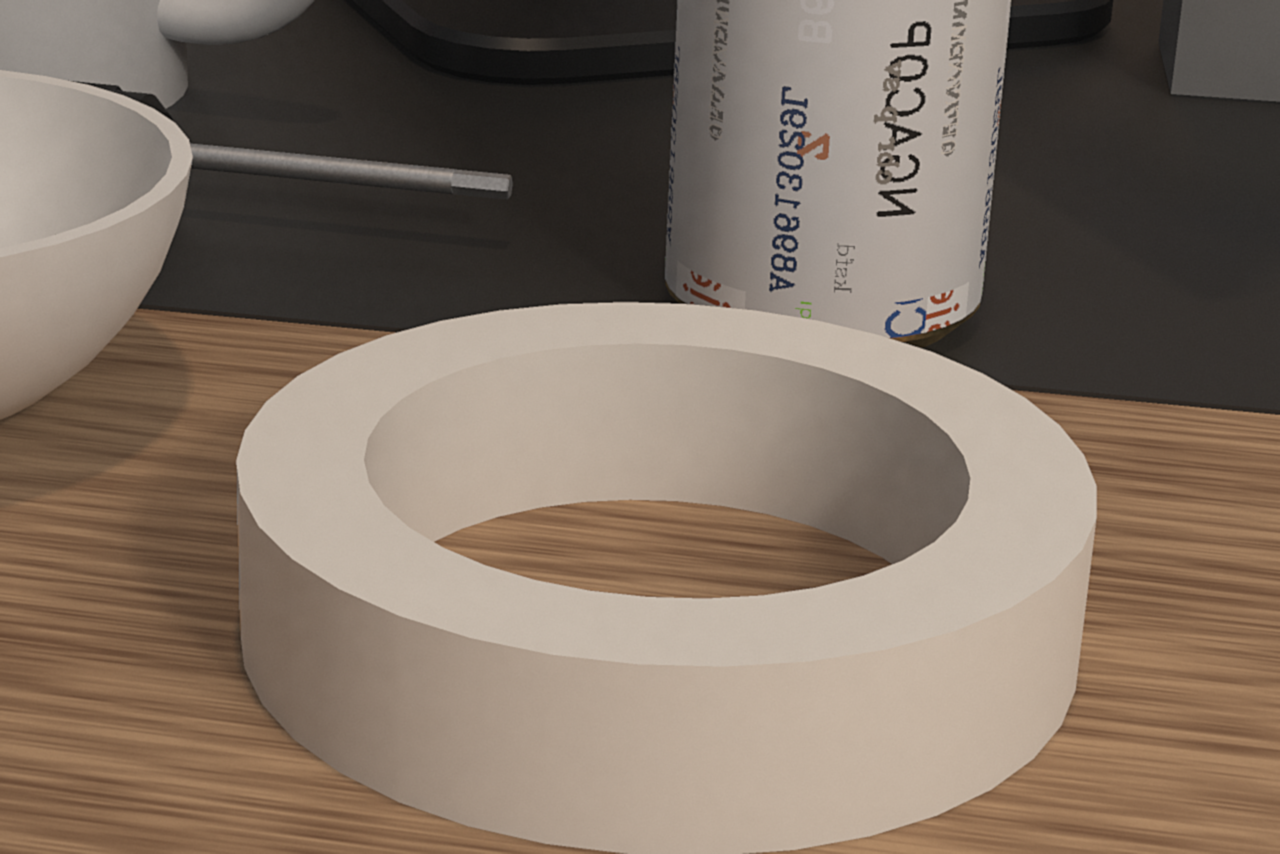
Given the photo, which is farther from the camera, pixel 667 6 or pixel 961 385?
pixel 667 6

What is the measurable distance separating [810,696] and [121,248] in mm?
133

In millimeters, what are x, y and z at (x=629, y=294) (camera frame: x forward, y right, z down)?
(451, -2, -22)

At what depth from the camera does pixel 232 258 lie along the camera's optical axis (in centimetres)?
45.9

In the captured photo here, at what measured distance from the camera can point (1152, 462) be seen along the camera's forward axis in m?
0.399

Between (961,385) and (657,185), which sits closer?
(961,385)

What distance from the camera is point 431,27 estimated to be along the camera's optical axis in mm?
564

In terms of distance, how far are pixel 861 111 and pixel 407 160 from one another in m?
0.131

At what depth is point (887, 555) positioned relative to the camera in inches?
14.35

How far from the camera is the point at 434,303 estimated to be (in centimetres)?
44.4

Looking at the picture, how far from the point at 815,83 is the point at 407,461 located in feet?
0.316

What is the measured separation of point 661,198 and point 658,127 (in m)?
0.044

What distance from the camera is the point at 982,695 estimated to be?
304 mm

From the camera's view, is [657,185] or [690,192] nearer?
[690,192]

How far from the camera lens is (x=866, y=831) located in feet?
0.987

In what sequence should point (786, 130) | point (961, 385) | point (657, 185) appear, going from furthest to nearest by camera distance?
point (657, 185) → point (786, 130) → point (961, 385)

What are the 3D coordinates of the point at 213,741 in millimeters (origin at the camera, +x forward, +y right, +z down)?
(314, -50, 37)

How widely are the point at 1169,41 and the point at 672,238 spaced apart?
19.2 centimetres

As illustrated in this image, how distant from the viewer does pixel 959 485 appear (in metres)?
0.342

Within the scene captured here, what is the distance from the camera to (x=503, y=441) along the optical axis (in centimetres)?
36.8

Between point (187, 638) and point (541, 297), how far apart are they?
0.128 metres

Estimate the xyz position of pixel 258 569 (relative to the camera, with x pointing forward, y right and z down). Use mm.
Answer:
(316, -45, 17)

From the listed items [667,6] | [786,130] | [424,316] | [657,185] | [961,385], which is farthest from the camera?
[667,6]
